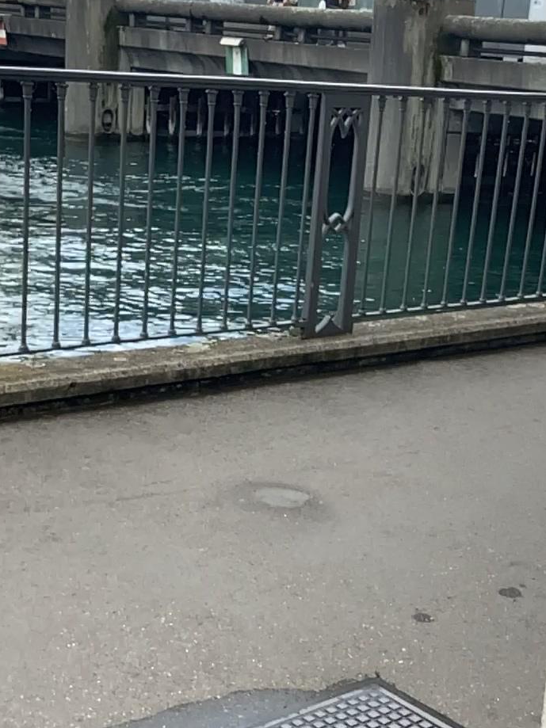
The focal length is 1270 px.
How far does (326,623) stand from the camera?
2974 mm

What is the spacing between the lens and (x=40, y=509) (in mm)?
3496

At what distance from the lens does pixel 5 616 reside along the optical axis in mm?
2866

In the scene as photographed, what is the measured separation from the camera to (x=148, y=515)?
352 centimetres

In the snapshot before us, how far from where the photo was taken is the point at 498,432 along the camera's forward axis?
4.52 m

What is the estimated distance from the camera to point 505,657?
2.86 meters

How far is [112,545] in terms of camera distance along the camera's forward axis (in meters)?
3.30

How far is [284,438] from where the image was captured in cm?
427
